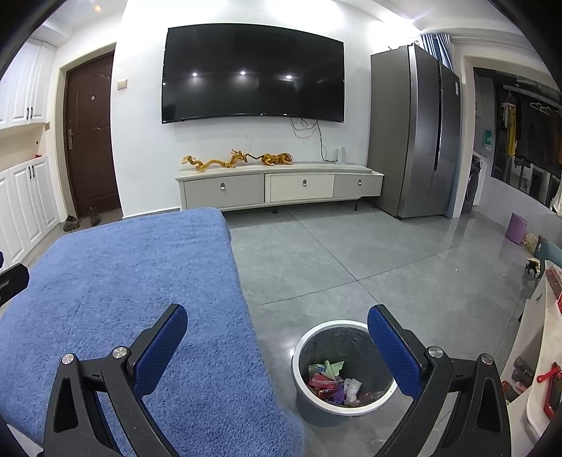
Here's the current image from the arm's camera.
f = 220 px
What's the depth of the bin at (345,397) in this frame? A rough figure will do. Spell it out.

Forty-five centimetres

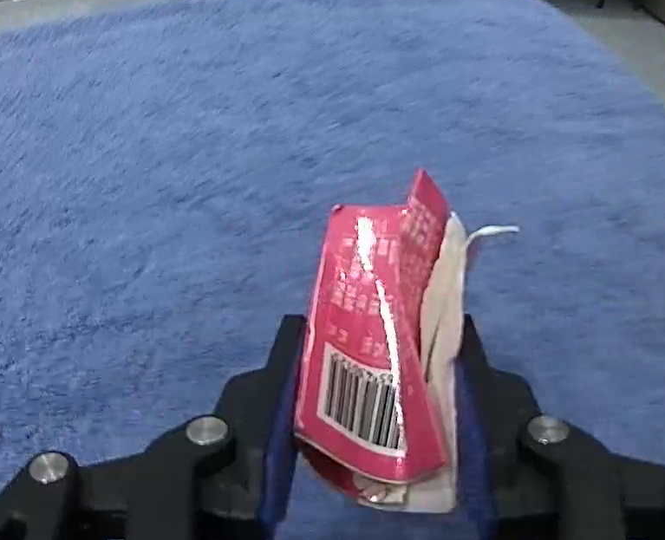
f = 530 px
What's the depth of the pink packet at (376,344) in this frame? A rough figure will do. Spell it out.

Eleven centimetres

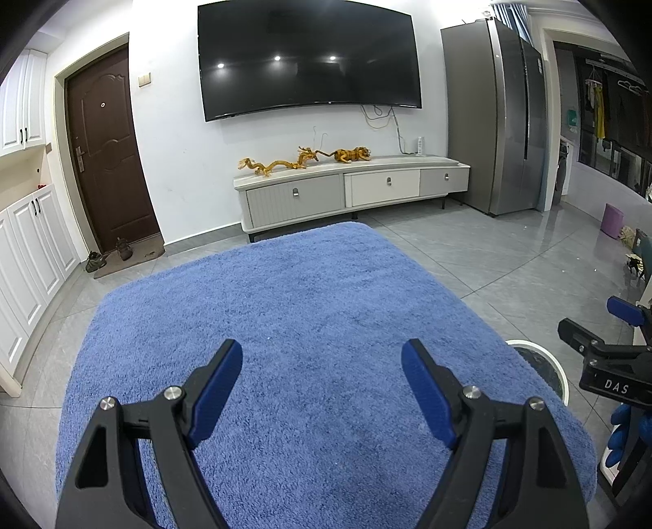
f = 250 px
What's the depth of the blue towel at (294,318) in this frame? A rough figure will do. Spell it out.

Thirty centimetres

